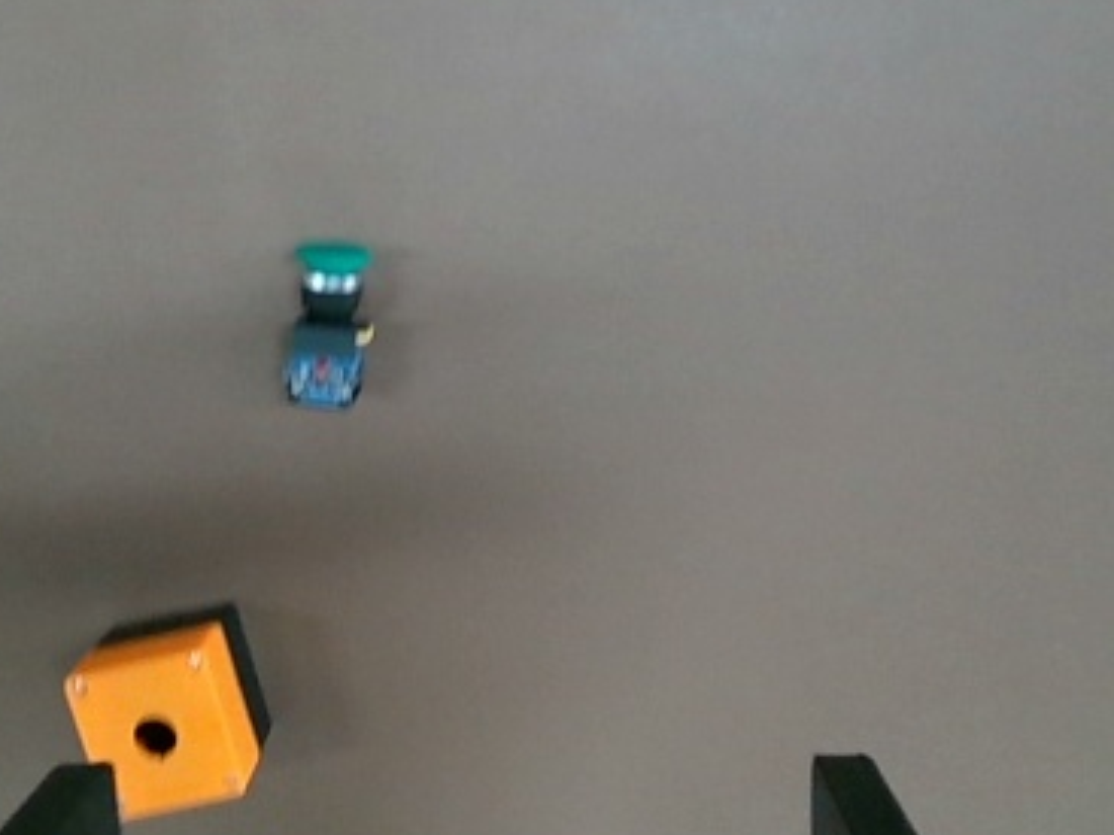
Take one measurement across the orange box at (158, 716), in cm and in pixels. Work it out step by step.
Actual size ≈ 8.9 cm
Edges: (79, 736), (259, 691)
Apparent size = √((259 - 79)² + (736 - 691)²) = 186 px
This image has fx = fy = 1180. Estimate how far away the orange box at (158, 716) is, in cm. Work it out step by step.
Distance from the camera = focal length · actual size / apparent size = 1180 · 8.9 / 186 = 56.5 cm
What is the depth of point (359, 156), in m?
0.58
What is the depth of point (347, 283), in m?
0.57
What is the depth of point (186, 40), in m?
0.57
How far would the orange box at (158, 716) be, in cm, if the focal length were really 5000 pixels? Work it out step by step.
Distance from the camera = focal length · actual size / apparent size = 5000 · 8.9 / 186 = 239.2 cm
